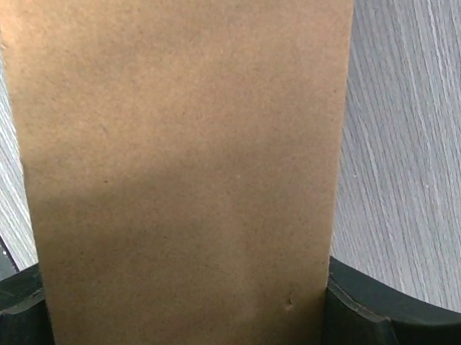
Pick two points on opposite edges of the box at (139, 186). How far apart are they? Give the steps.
Actual span: about 5.9 cm
Opposite edges: (26, 186), (335, 186)
Span in the image = 335 - 26 = 309 px
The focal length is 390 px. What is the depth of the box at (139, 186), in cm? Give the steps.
Distance from the camera = focal length * actual span / span in the image = 390 * 5.9 / 309 = 7.4 cm
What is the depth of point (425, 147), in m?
0.254
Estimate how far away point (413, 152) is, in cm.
25.6
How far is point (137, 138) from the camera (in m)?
0.069
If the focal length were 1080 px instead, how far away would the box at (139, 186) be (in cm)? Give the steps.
Distance from the camera = focal length * actual span / span in the image = 1080 * 5.9 / 309 = 20.6 cm
